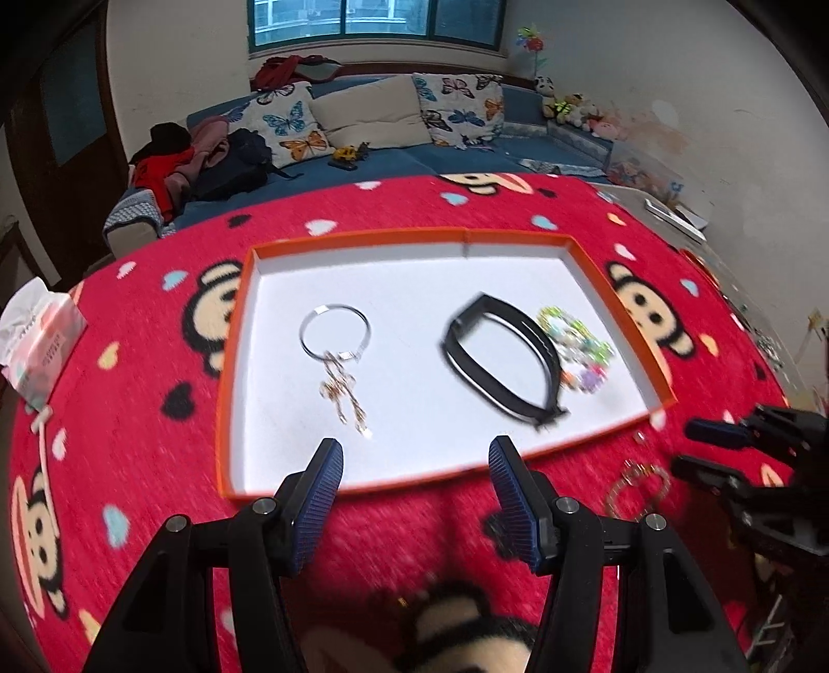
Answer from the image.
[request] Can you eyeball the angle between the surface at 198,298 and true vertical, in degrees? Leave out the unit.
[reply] 90
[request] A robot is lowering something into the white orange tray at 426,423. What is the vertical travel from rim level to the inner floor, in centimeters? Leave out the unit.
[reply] 3
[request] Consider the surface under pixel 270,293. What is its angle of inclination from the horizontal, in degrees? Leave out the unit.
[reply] 3
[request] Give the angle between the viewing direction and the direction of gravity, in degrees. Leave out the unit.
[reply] 39
